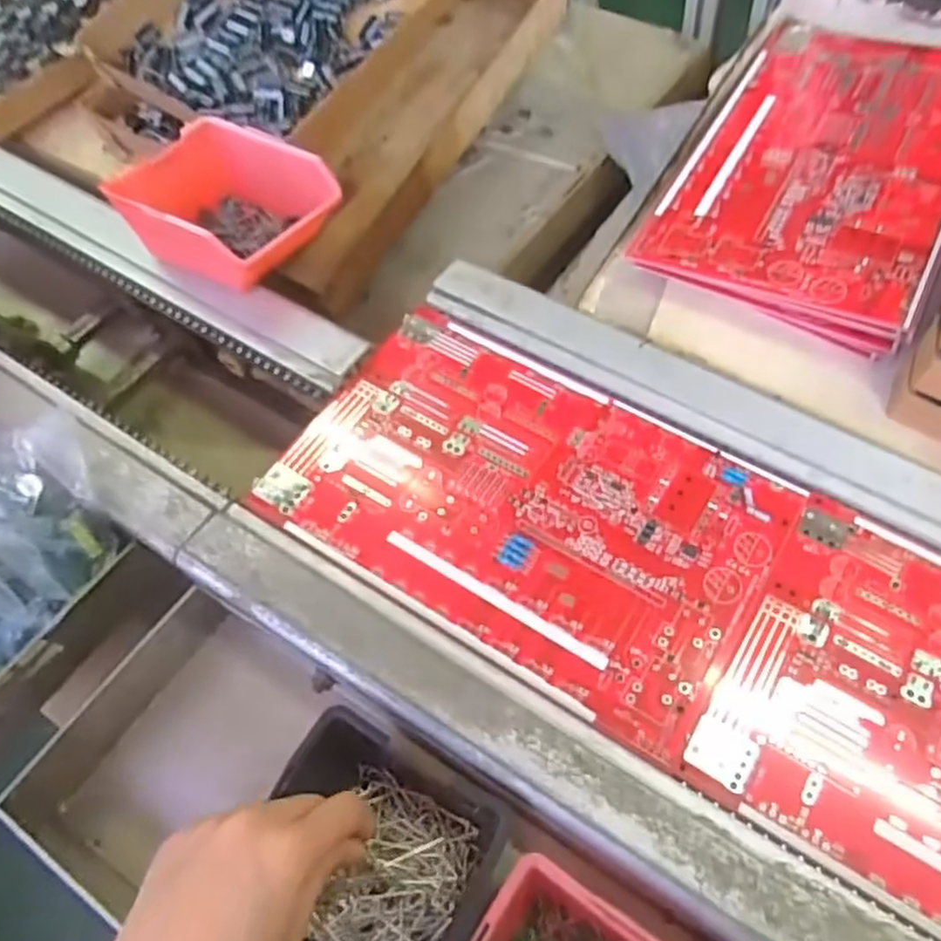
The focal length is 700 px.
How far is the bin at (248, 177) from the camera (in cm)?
53.6
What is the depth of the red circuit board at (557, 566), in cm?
45.7
